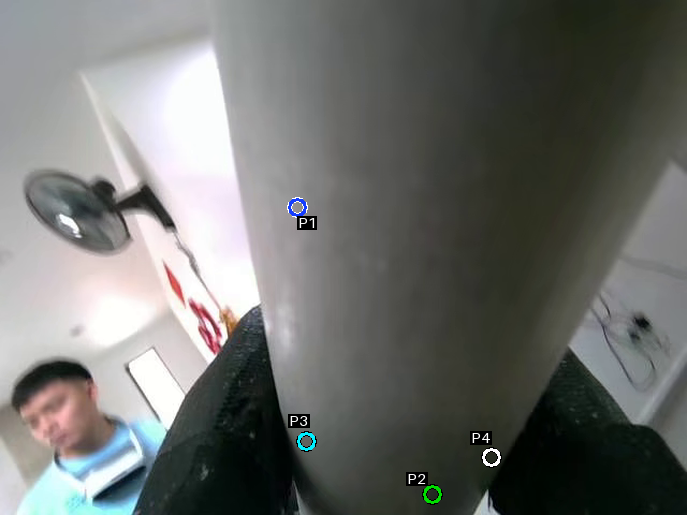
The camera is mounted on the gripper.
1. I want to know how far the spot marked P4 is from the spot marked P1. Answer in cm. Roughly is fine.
4 cm
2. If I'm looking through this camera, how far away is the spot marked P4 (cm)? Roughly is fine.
6 cm
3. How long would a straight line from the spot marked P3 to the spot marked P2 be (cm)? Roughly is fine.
2 cm
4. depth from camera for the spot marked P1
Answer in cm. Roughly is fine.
5 cm
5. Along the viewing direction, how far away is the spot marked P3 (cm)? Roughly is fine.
6 cm
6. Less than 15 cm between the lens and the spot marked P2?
yes
